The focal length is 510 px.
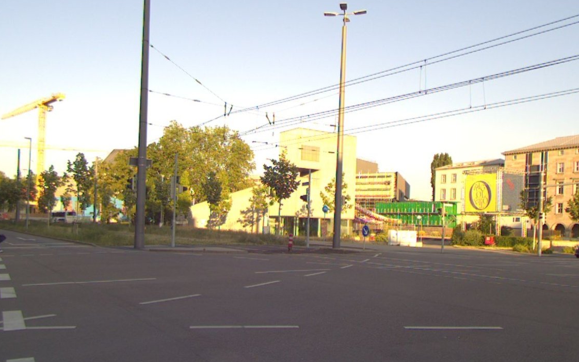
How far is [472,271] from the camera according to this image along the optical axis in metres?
15.8

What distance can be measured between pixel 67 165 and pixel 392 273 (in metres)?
29.6

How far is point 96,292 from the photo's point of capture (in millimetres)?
9247

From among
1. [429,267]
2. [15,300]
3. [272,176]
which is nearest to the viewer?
[15,300]

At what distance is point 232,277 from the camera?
12.1m

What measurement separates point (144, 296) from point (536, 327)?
20.9 ft

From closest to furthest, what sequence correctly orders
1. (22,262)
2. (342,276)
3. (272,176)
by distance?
(342,276) < (22,262) < (272,176)

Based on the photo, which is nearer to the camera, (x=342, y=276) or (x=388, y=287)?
(x=388, y=287)

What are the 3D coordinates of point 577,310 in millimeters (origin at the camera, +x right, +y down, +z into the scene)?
(5014, 2174, 8940)

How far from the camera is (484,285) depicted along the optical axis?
12.0 m

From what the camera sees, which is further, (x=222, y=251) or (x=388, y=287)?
(x=222, y=251)

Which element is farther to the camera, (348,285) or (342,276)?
(342,276)

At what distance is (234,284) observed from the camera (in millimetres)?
10785

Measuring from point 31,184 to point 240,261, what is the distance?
1781 inches

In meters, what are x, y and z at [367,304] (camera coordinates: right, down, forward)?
(1.36, 2.07, 8.82)

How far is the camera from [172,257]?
55.8 ft

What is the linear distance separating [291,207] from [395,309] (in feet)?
185

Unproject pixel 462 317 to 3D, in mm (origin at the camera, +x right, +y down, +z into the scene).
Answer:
(2674, 2041, 7879)

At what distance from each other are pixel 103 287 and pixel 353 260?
35.5 ft

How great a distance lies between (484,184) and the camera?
198 feet

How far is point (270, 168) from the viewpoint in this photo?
3609 centimetres

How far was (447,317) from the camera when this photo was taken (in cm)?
777

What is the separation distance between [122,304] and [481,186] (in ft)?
191
